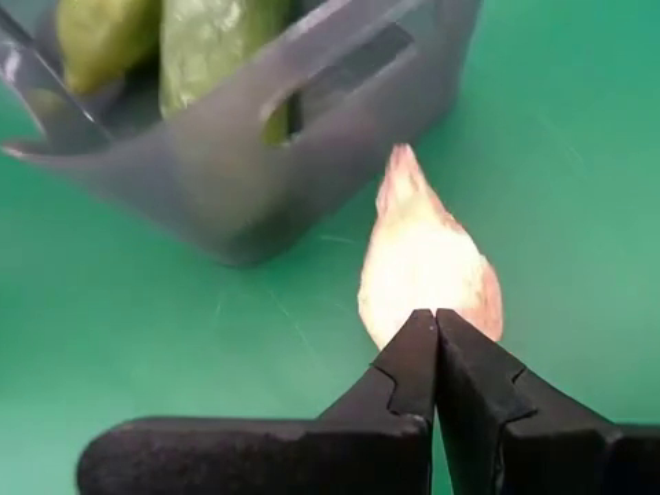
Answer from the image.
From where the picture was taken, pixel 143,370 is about 15.7 centimeters away.
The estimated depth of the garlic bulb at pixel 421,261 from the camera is 11.9 centimeters.
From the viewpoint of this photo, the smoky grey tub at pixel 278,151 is 12.1 centimeters away.
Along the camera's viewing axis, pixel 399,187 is 13.8 centimeters out.
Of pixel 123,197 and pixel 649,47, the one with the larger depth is pixel 649,47.
